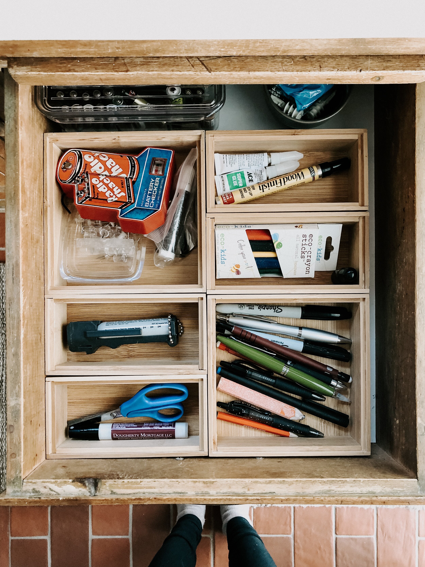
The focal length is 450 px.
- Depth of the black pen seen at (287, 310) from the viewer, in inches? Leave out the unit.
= 18.1
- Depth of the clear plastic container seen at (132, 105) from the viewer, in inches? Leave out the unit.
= 16.2
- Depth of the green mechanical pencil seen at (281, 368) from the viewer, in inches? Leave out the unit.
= 17.7
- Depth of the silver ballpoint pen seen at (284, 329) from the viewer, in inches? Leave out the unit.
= 18.0
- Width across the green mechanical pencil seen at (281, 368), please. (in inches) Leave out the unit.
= 0.5
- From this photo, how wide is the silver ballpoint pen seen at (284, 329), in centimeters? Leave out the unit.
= 0.9
